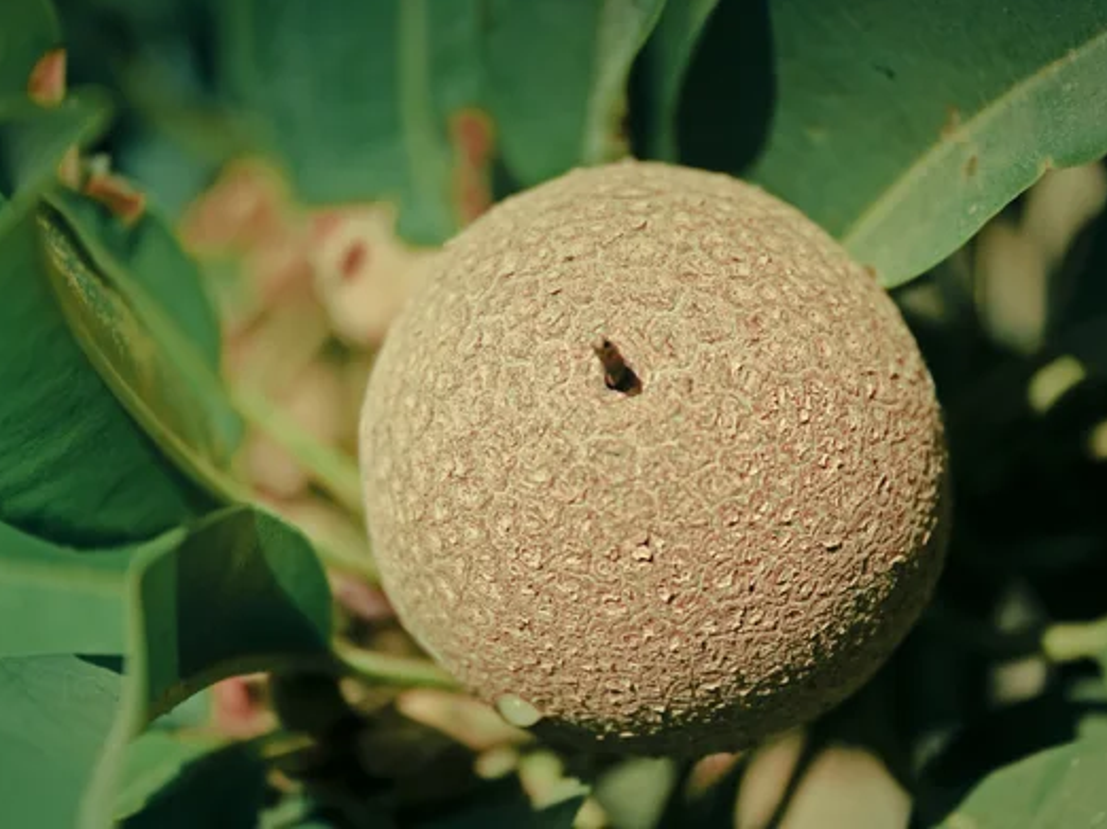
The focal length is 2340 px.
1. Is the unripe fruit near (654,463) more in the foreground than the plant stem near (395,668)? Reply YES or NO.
YES
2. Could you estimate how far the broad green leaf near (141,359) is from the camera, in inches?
11.0 in
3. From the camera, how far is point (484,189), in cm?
35.0 cm
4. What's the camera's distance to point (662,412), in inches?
10.0 in
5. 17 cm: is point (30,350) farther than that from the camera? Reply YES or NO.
YES
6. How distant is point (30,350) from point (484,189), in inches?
4.2 in
